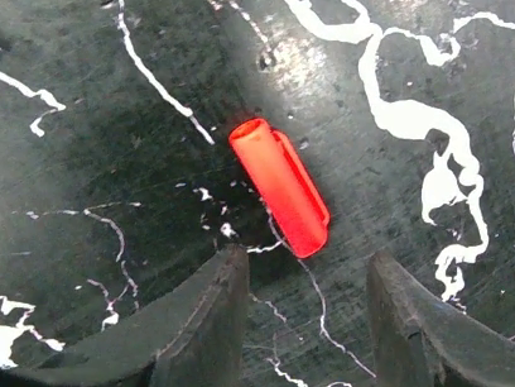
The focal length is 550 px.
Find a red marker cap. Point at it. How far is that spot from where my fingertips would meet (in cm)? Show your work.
Where the fingertips would meet: at (304, 260), depth ≈ 14.9 cm
Red marker cap: at (261, 146), depth ≈ 14.6 cm
Ahead = object depth - fingertip depth = 14.6 - 14.9 = -0.3 cm
Right of the fingertips ≈ -1.1 cm
Down from the fingertips ≈ -3.1 cm
Straight-line distance = √(ahead² + right² + down²) = √((-0.3)² + (-1.1)² + (-3.1)²) = 3.3 cm
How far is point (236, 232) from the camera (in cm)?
16.5
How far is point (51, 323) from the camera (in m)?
0.160
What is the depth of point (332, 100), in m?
0.156
